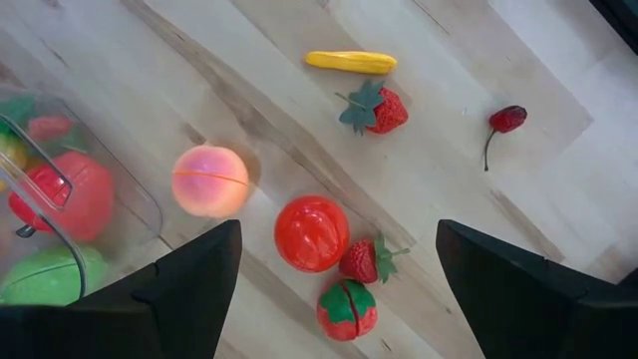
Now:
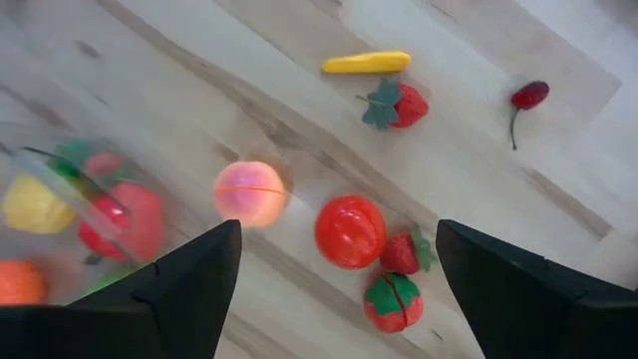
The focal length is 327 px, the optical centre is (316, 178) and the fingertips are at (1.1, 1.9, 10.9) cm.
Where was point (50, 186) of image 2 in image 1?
out of view
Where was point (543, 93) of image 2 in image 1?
[521, 118]
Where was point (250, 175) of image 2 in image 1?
[214, 161]
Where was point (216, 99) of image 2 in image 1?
[188, 75]
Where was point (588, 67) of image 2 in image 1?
[565, 99]
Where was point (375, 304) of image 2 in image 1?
[328, 311]
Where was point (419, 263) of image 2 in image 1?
[377, 273]
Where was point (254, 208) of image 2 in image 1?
[214, 197]
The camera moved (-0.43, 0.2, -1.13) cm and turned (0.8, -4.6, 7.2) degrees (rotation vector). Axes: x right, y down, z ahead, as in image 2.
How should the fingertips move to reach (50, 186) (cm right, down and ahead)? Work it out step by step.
In image 1: out of view, so can't triangulate
Depth: about 24.3 cm
Right of the camera: about -20.1 cm
Down from the camera: about 0.7 cm
From the fingertips = (right, down, depth) - fingertips = (-20.1, 0.7, 24.3) - (1.1, 1.9, 10.9) = (-21.2, -1.2, 13.4) cm
Between the fingers? no
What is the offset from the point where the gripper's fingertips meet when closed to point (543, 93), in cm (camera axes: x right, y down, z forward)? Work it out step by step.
In image 1: (521, 118)
Lens distortion: small
With the camera's turn undone = (521, 118) rotated by (-0.8, 4.6, -7.2) degrees = (549, 91)
Disparity in x = 549 - 543 = 6 px, too small to triangulate
Depth: about 23.1 cm
Right of the camera: about 16.2 cm
Down from the camera: about -6.1 cm
From the fingertips = (right, down, depth) - fingertips = (16.2, -6.1, 23.1) - (1.1, 1.9, 10.9) = (15.1, -8.0, 12.2) cm
Between the fingers? no
